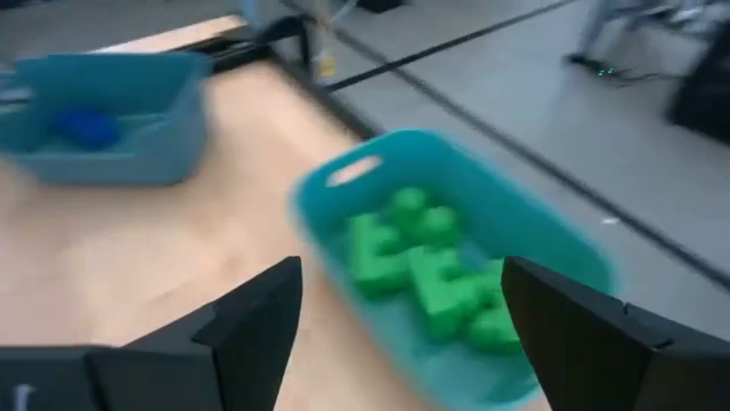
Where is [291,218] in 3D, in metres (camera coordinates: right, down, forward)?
(-0.071, 0.011, 0.347)

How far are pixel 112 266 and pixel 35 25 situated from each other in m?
3.25

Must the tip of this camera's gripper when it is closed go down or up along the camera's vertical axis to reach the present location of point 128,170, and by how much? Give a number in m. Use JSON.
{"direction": "up", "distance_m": 0.053}

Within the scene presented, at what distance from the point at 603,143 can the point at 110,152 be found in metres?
1.88

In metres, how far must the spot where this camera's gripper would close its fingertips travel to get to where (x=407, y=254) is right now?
0.17

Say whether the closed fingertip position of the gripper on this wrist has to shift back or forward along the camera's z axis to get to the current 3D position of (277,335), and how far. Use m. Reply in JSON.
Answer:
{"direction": "back", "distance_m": 0.025}

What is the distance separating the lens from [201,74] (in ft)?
1.24

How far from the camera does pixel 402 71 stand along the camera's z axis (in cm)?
209.3

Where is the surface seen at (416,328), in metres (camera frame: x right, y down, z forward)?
(0.037, 0.090, 0.275)

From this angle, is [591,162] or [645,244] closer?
[645,244]

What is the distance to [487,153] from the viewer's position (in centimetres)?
162.8

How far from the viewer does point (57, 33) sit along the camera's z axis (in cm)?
242.5

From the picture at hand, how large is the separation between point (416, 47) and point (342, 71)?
524 mm

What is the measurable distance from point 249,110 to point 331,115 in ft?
0.34

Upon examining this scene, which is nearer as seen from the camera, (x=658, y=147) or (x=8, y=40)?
(x=658, y=147)

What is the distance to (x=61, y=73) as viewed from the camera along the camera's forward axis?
40.1 cm

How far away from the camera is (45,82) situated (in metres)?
0.40

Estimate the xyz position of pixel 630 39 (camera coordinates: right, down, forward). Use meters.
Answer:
(1.615, -1.027, 2.243)

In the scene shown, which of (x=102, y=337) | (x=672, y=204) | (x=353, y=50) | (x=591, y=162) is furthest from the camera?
(x=353, y=50)

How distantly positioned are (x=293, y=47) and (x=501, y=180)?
41.3 cm

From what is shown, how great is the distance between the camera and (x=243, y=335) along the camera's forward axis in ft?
0.22

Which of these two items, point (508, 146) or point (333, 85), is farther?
point (333, 85)

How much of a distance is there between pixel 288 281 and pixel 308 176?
0.19 m

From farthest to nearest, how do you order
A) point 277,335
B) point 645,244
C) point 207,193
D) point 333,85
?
point 333,85 → point 645,244 → point 207,193 → point 277,335

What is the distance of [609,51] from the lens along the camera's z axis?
215.4cm

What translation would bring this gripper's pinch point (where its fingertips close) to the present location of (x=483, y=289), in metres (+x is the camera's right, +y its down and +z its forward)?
(0.072, 0.041, 0.155)

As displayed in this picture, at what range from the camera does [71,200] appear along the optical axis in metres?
0.36
